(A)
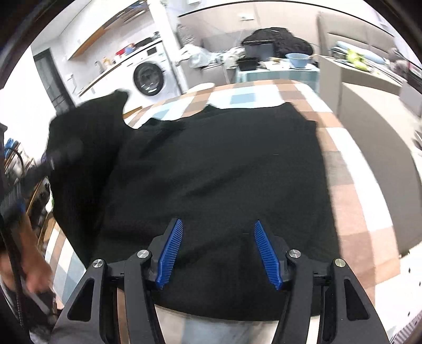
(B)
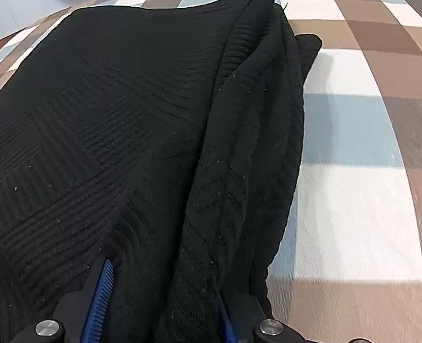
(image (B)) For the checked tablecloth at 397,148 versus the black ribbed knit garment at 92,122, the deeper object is the black ribbed knit garment.
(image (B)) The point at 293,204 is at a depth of 14.9 centimeters.
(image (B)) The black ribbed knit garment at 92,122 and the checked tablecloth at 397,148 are 19.2 centimeters apart.
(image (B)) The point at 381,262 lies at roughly 11.9 centimeters from the camera.
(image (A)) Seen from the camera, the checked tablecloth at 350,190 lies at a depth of 15.0 centimeters.
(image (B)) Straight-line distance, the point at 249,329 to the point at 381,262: 7.6 centimeters.
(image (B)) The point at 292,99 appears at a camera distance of 17.1 centimeters.
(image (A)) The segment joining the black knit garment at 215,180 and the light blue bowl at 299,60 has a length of 114.7 centimeters.
